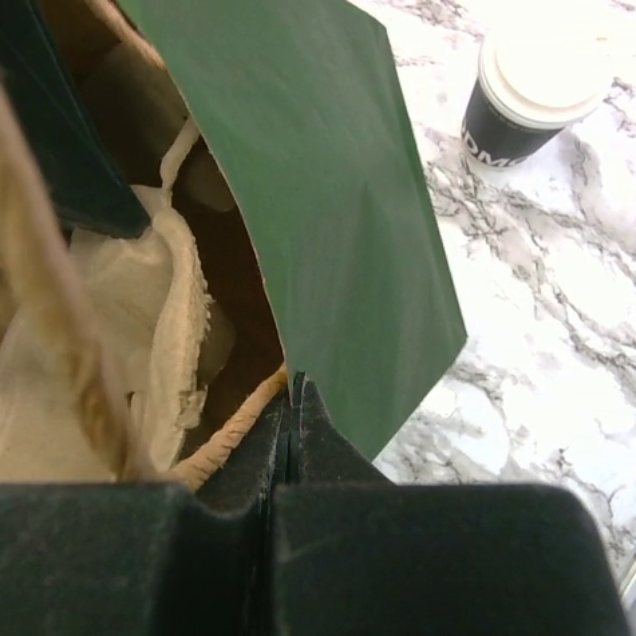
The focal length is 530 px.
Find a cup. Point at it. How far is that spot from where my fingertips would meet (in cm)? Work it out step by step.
Where the fingertips would meet: pixel (296, 393), depth: about 14.9 cm
Cup: pixel (545, 79), depth: about 34.0 cm
Forward = object depth - fingertip depth = 34.0 - 14.9 = 19.1 cm
Right of the fingertips: about 15.5 cm
Down from the fingertips: about -17.9 cm
Distance = sqrt(forward^2 + right^2 + down^2) = sqrt(19.1^2 + 15.5^2 + (-17.9)^2) = 30.4 cm
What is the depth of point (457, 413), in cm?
42.5
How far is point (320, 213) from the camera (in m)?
0.164
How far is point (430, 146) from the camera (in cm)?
45.7
